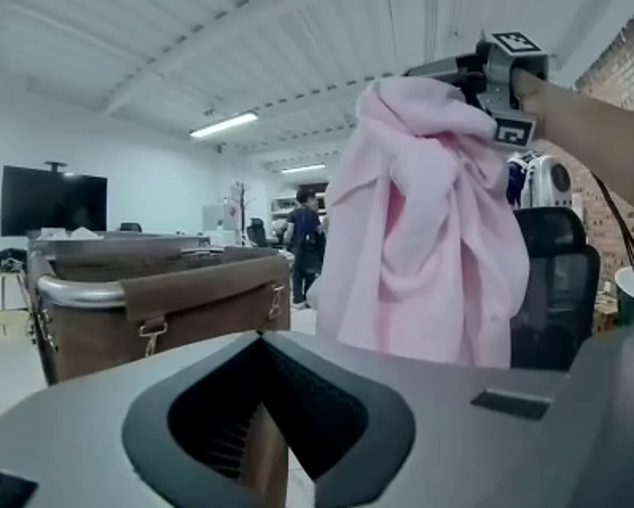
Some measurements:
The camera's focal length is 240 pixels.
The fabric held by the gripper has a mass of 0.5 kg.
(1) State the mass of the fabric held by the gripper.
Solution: The fabric has a mass of 0.5 kg.
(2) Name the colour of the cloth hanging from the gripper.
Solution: Light pink
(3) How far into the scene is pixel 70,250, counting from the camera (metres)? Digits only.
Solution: 0.31
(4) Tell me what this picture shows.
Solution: A gripper holds up a soft fabric item in a white-walled indoor workspace, with a large brown bin to the left and a person in the background.
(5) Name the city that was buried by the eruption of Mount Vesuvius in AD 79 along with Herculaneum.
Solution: The city was Pompeii.
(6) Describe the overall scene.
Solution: This is an indoor workspace with white walls, a white ceiling and long ceiling lights. A hand-held gripper raises a piece of fabric on the right, near a dark mesh-backed chair, while a brown bin with metal clips stands on the left. Further back there are a dark wall screen and a standing person.
